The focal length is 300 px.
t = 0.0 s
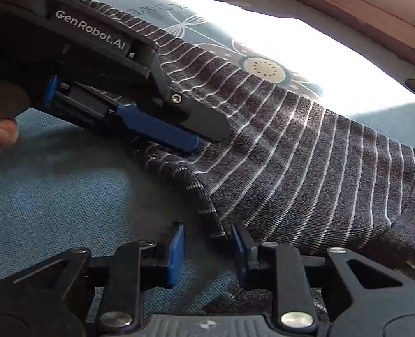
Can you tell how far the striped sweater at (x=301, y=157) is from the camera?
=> Approximately 236 millimeters.
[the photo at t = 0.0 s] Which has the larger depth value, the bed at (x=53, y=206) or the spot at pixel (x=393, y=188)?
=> The spot at pixel (x=393, y=188).
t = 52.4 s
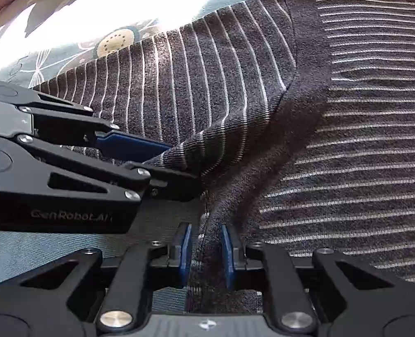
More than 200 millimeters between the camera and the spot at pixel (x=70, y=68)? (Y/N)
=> Y.
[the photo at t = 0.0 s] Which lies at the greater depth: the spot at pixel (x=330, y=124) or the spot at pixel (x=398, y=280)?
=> The spot at pixel (x=330, y=124).
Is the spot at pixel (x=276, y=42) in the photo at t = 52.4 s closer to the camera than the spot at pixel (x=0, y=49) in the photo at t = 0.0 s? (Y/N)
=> N.
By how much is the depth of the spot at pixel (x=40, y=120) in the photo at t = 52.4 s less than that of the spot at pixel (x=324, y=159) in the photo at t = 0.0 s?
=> 78 millimeters.
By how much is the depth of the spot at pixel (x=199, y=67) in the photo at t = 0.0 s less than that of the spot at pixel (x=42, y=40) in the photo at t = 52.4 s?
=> 121 millimeters.
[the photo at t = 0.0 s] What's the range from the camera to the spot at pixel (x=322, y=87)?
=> Approximately 344 millimeters.
